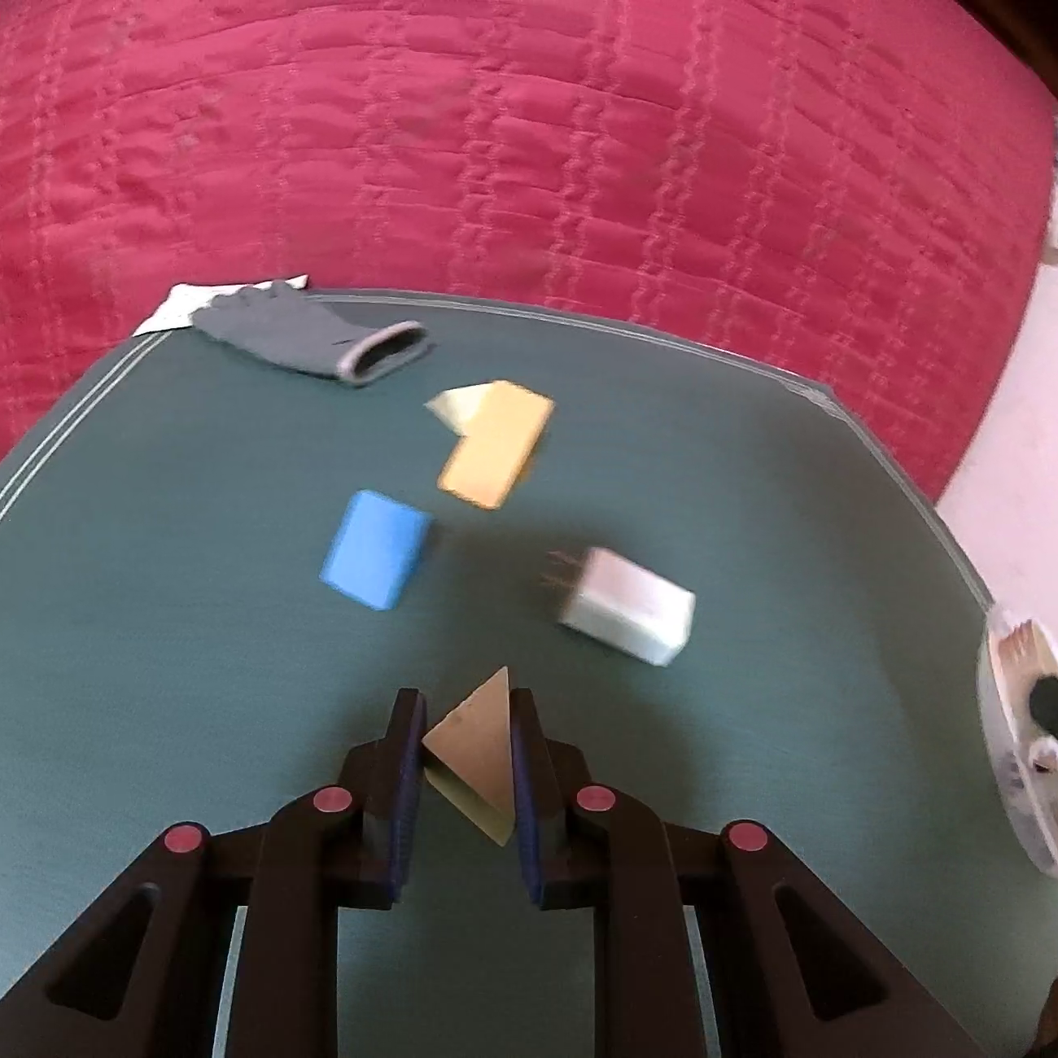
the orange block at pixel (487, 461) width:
31 mm
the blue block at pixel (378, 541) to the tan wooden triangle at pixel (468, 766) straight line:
101 mm
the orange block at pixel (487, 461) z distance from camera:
229 mm
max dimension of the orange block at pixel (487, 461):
60 mm
